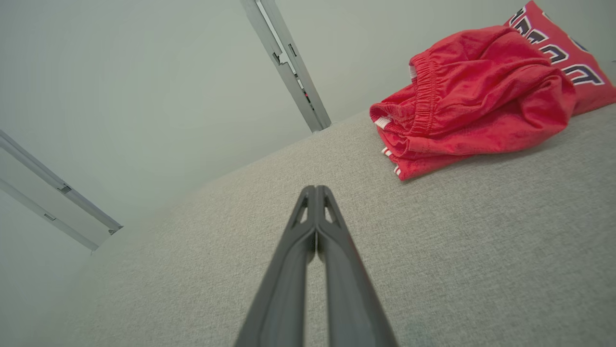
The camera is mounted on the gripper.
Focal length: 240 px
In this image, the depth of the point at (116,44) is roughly 615 mm.
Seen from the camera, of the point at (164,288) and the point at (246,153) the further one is the point at (246,153).
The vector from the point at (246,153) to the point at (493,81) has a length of 696 mm.
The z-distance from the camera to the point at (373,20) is 585 mm.
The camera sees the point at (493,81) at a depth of 210 mm.
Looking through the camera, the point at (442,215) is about 196 mm away.
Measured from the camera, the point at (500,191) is 187 mm away.
